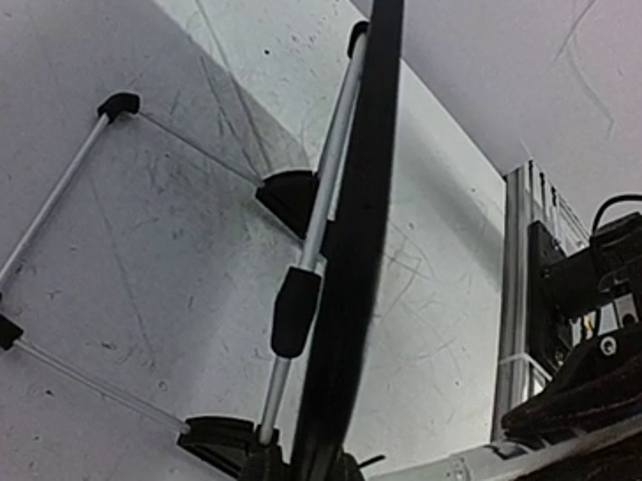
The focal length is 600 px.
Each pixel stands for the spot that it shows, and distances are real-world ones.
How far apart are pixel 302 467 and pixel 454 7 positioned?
611mm

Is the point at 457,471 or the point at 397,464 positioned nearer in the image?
the point at 457,471

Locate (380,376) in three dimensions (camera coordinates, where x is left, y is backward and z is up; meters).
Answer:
(-0.037, -0.371, -0.085)

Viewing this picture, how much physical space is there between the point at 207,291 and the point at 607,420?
21.1 cm

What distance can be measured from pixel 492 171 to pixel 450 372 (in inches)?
12.41

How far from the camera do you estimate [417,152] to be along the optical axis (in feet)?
1.791

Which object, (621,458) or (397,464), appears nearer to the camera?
(621,458)

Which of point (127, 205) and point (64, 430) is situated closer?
point (64, 430)

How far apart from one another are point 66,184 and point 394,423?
0.235 meters

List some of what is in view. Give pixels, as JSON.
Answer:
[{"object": "wire stand", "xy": [59, 198]}]

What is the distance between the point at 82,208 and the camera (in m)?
0.266

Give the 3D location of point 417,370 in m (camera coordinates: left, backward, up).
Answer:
(-0.065, -0.400, -0.089)

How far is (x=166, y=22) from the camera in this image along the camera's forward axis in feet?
1.205

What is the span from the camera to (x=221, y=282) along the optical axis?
0.311 meters

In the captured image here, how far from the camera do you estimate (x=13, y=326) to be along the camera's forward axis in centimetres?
21.3

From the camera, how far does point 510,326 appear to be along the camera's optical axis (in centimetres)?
52.2

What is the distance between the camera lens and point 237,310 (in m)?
0.311

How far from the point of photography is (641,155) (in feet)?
2.144
